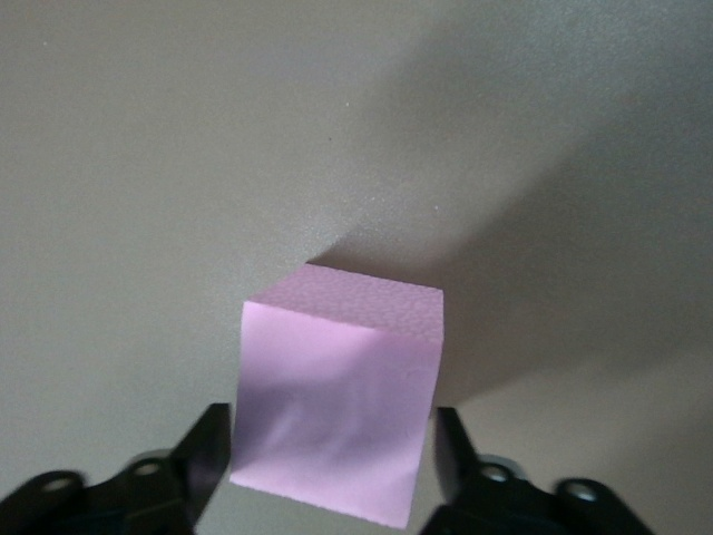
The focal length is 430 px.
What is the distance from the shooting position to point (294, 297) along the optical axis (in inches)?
5.50

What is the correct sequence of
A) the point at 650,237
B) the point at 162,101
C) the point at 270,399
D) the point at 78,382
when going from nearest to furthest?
the point at 270,399 → the point at 650,237 → the point at 162,101 → the point at 78,382

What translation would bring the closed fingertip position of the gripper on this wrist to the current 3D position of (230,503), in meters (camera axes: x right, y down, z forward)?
(-0.056, 0.055, 0.054)

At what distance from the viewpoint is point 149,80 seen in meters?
0.182

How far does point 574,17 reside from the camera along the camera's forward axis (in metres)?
0.150

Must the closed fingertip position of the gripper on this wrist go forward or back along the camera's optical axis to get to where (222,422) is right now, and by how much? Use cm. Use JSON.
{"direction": "back", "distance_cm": 1.8}

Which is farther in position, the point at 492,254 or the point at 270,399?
the point at 492,254

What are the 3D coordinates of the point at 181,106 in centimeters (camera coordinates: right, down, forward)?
(-7.6, -7.0, 18.2)

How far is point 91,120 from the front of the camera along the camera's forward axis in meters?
0.190

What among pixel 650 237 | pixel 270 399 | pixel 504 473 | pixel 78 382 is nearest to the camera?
pixel 504 473

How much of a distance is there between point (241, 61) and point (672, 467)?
241 mm

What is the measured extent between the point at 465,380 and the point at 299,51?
0.491 feet

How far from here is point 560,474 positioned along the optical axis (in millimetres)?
184

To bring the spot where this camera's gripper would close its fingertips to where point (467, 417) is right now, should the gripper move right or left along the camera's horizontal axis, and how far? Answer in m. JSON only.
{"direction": "right", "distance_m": 0.057}

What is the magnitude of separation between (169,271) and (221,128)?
69mm

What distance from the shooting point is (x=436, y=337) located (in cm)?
12.4

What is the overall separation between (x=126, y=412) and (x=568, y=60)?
25.2cm

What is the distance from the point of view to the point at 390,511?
134mm

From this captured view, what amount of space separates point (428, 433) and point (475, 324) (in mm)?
53

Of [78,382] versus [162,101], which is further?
[78,382]

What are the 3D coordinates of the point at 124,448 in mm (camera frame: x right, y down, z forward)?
(-123, 92, 223)

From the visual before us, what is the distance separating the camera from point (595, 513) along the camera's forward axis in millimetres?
94

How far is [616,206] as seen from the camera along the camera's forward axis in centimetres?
16.0

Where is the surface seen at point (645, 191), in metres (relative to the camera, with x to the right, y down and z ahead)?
(0.105, -0.030, 0.157)

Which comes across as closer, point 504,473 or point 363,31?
point 504,473

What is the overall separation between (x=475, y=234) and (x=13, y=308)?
22.9cm

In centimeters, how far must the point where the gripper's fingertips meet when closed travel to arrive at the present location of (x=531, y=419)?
8.4
